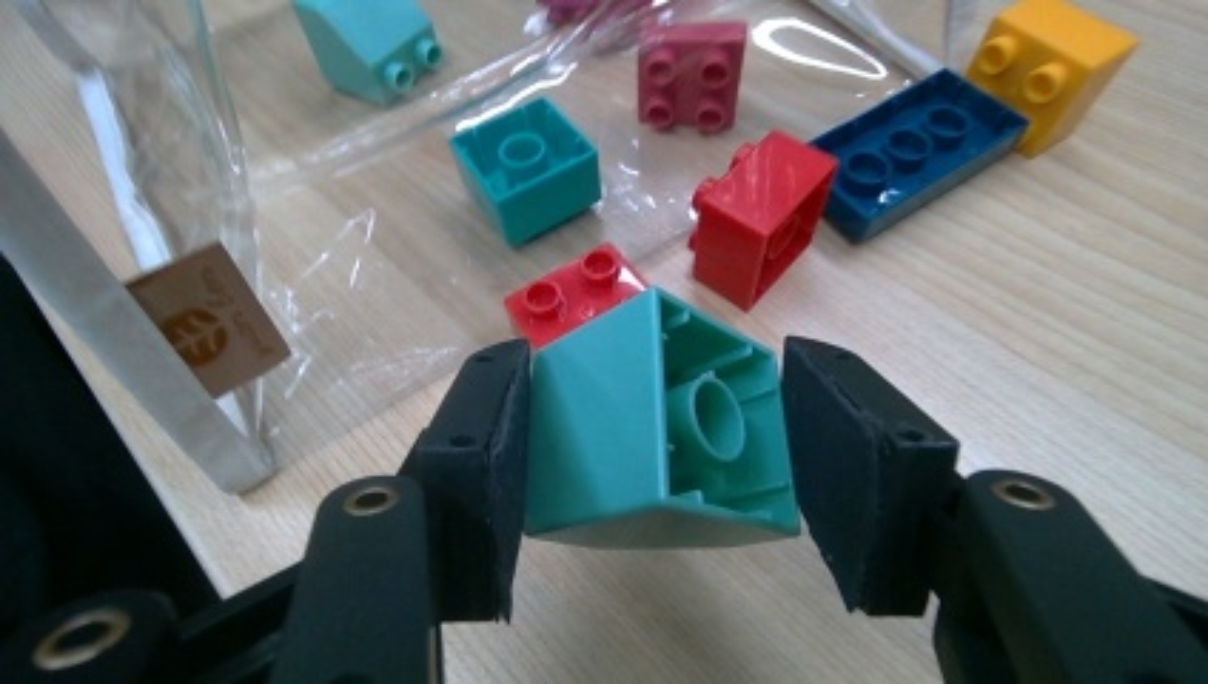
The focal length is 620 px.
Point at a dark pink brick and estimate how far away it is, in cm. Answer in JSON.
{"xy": [693, 75], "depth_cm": 18.5}
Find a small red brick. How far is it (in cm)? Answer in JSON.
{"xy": [571, 292], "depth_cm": 15.0}
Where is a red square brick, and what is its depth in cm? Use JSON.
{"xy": [764, 215], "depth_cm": 14.3}
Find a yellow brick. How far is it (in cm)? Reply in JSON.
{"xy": [1049, 66], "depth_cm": 16.5}
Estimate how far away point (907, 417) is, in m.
0.072
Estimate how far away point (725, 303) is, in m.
0.169
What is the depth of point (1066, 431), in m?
0.145
